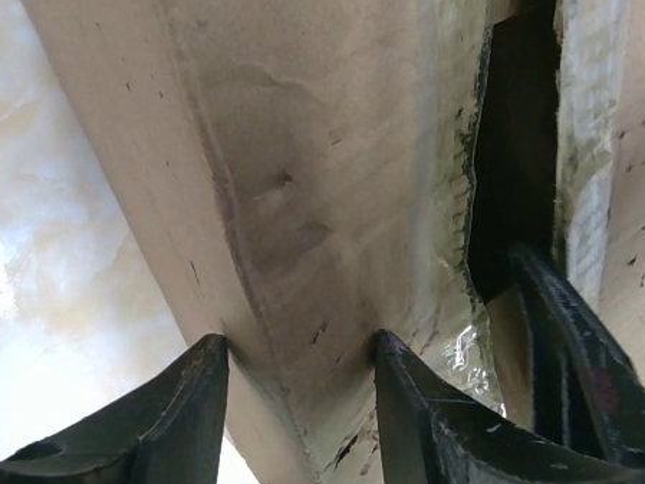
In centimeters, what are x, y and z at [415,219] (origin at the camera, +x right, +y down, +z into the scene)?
(2.2, -0.5, 13.5)

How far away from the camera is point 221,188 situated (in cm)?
9.3

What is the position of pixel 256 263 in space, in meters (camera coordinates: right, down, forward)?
(-0.012, 0.004, 0.103)

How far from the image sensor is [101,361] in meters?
0.203

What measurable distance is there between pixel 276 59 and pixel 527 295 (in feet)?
0.354

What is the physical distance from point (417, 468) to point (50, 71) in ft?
0.475

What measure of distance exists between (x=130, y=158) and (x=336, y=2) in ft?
0.215

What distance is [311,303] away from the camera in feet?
0.383

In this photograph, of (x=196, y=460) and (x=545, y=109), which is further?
(x=545, y=109)

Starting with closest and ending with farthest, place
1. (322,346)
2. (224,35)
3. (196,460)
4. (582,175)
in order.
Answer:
(224,35)
(196,460)
(322,346)
(582,175)

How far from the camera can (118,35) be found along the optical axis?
0.316ft

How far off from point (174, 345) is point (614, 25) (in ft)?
0.585

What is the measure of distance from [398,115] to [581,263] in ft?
0.276

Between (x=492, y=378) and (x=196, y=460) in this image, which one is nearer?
(x=196, y=460)

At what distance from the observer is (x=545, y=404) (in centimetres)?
16.2

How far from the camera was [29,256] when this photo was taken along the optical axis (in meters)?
0.174

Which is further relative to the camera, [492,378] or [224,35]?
[492,378]

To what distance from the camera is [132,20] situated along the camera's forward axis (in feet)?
0.286

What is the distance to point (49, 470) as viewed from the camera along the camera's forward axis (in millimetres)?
58

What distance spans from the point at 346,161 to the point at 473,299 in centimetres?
8.1

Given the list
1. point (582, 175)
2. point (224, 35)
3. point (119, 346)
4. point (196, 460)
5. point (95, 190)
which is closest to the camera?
point (224, 35)

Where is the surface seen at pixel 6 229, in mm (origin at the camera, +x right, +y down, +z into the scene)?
(-97, -4, 167)

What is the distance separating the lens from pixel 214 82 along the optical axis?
0.278ft
